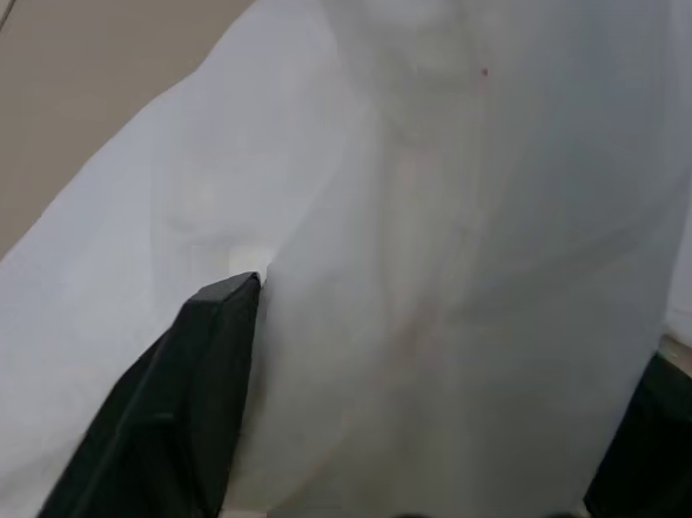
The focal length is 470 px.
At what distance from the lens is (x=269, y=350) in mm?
90

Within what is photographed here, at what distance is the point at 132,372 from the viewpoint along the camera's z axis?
0.07m

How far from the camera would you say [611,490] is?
68 millimetres

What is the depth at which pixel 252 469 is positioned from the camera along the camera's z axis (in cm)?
8.3

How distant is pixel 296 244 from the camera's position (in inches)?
3.93

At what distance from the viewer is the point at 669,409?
0.207 feet

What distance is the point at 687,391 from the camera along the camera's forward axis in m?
0.07

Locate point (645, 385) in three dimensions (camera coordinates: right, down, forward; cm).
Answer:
(4.2, 1.8, 6.5)

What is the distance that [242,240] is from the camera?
107 mm

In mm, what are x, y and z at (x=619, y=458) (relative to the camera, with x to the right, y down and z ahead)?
(40, 29, 67)

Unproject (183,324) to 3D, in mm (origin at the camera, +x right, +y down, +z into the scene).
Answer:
(-25, 10, 70)

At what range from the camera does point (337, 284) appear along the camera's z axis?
9.1 cm
